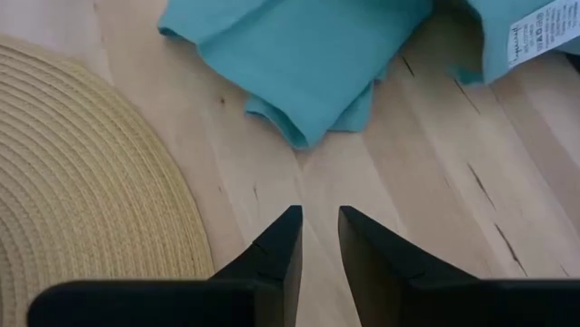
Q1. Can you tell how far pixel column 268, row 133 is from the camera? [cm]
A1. 18.0 cm or so.

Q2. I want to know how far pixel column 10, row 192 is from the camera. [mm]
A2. That's 153 mm.

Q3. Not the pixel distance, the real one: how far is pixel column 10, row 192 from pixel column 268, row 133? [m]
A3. About 0.140 m.

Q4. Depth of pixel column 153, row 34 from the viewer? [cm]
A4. Roughly 19.5 cm from the viewpoint.

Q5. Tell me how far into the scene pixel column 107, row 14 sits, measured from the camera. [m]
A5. That's 0.196 m.

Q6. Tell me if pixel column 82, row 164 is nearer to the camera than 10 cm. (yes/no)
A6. no

